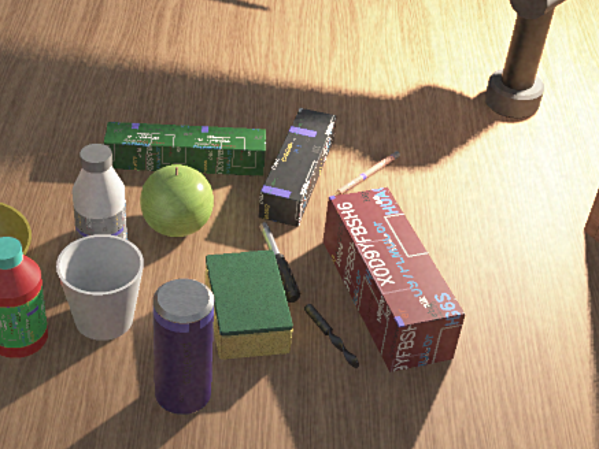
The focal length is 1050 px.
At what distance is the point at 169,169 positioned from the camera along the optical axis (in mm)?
1121

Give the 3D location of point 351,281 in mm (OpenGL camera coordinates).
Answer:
(53, -59, -1090)

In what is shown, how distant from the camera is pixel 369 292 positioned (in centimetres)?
104.5

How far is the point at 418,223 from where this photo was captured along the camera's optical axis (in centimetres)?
119.5

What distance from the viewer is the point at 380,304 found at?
1022 millimetres

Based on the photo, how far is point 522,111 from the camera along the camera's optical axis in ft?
4.432

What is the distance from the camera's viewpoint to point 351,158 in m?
1.275

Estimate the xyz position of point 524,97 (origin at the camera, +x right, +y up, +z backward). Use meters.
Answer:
(0.279, 0.158, -1.339)

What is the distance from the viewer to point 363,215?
109.7cm

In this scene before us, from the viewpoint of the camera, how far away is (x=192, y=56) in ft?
4.641

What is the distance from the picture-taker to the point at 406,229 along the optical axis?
1087mm
